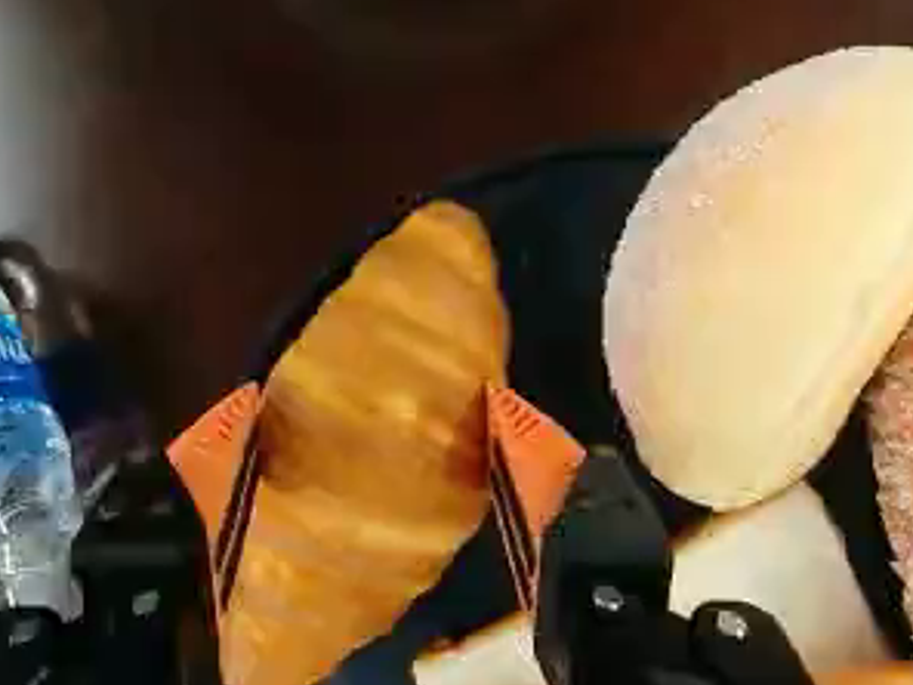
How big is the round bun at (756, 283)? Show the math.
Real size ~ 11.0 cm
Edges: (644, 461), (905, 50)
Apparent size = sqrt((905 - 644)**2 + (461 - 50)**2) = 487 px
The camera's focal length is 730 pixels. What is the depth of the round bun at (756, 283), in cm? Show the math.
Distance = focal length * real size / apparent size = 730 * 11.0 / 487 = 16.5 cm
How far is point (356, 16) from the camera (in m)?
0.27
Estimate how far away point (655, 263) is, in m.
0.17
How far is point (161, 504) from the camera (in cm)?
12.7
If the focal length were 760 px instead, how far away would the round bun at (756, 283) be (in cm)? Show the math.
Distance = focal length * real size / apparent size = 760 * 11.0 / 487 = 17.2 cm
